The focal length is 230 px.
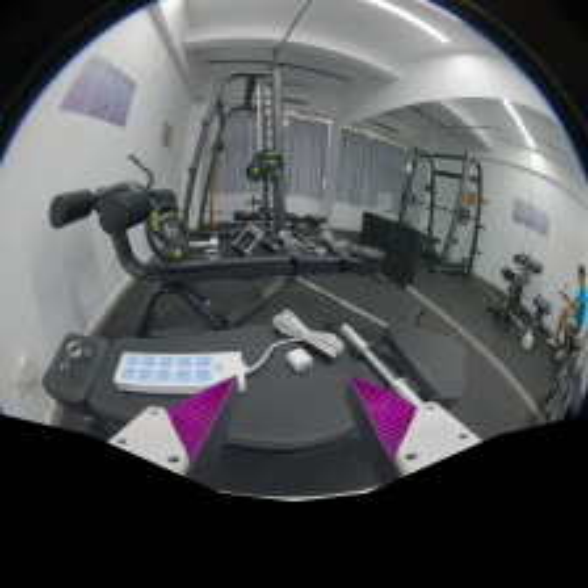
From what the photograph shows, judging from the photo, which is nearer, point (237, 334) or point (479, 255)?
point (237, 334)

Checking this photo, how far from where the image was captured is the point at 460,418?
95.9 centimetres

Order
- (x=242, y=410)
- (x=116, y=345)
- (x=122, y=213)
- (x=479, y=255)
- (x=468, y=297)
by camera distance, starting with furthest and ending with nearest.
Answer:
(x=479, y=255), (x=468, y=297), (x=122, y=213), (x=116, y=345), (x=242, y=410)

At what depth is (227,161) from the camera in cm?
378.0

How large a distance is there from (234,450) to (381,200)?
3.194 m

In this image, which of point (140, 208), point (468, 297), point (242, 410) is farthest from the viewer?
point (468, 297)

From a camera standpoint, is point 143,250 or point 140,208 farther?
point 143,250

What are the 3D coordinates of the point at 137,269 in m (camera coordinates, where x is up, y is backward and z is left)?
(0.113, -0.897, 0.739)

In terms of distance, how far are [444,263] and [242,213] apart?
347.4 cm

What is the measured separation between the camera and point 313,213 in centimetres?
474.6

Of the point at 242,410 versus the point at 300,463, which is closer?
the point at 242,410

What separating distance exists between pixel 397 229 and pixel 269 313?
1.889 metres

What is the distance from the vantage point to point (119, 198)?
52.0cm

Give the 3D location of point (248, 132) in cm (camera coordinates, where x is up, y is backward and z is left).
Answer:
(310.7, -358.2, 89.5)

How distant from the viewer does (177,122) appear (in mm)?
2175

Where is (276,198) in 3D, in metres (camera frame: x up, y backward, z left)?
(0.966, -2.202, 0.177)

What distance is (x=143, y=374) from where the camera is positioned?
1.253 ft

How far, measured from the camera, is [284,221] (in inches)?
91.94

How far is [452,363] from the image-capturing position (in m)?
0.570

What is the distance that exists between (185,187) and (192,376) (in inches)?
150.36

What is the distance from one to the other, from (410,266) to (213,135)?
369.6 cm

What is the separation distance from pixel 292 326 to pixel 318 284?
1750 millimetres

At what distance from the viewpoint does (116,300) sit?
4.738ft
